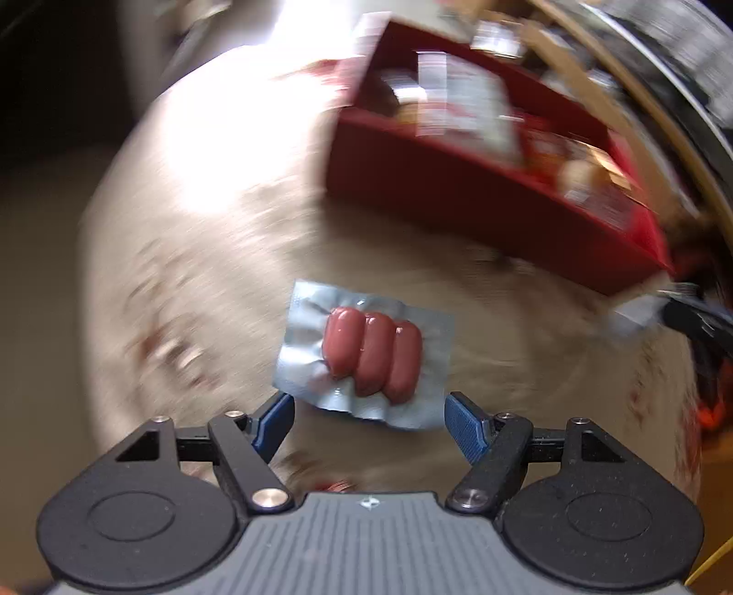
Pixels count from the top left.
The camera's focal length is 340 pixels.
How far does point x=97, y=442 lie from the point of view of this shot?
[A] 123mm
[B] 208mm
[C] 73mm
A
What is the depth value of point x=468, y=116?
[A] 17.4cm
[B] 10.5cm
A
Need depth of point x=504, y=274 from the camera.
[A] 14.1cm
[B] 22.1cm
B
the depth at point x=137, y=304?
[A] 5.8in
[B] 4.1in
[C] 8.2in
A
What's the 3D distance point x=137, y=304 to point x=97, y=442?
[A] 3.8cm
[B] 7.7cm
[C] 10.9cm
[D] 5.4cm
B
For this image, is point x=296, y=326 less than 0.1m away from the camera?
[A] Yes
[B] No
B
